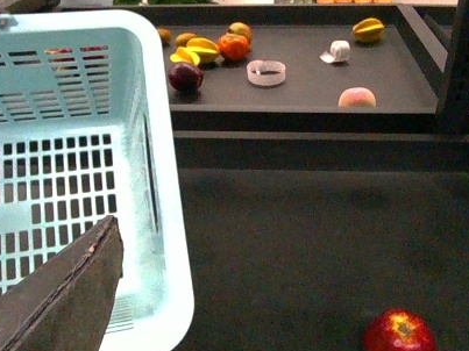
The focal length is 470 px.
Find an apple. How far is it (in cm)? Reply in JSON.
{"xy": [399, 348], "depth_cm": 48.3}
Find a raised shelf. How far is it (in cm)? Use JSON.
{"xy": [297, 88], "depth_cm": 114.4}
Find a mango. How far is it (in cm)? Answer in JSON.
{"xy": [201, 50], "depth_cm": 126.1}
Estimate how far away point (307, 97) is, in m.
1.107
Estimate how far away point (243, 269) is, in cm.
65.9
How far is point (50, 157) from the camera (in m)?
0.518
